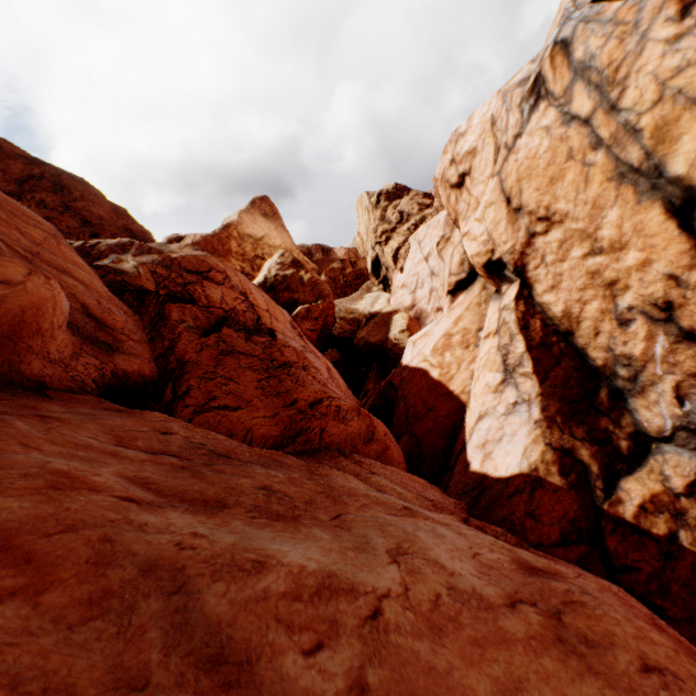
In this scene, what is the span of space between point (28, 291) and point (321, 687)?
10035mm

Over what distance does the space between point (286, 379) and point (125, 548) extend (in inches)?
488

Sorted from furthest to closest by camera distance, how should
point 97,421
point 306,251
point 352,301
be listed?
point 306,251, point 352,301, point 97,421

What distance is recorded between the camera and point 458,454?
54.6 feet

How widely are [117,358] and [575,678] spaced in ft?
42.7

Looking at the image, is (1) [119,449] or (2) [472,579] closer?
(2) [472,579]

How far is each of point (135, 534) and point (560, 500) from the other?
12.1 meters

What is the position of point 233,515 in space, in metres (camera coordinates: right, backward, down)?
(-1.54, -5.57, 2.27)

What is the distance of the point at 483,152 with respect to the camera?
58.0ft

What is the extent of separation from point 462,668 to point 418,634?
50cm

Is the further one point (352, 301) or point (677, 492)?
point (352, 301)

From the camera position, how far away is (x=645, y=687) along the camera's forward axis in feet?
16.1

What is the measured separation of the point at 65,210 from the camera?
31880 millimetres

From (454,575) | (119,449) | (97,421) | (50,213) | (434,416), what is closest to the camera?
(454,575)

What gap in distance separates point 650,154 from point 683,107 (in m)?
1.21

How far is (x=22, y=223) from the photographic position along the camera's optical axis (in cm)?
1397

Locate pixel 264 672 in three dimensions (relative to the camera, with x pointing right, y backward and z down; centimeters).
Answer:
(-69, -340, 268)

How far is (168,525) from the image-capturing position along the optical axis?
4.73 meters

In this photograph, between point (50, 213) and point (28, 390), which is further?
point (50, 213)

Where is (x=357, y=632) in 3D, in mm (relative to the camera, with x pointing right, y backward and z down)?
(96, -4006, 2775)

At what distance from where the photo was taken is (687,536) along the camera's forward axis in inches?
455

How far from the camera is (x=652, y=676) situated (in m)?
5.08

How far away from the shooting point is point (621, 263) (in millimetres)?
12778
